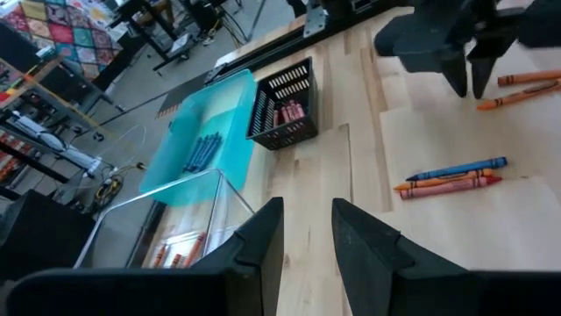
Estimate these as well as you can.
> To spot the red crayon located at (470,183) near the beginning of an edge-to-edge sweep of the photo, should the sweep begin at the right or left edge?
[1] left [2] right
2
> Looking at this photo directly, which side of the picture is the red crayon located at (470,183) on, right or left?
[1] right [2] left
1
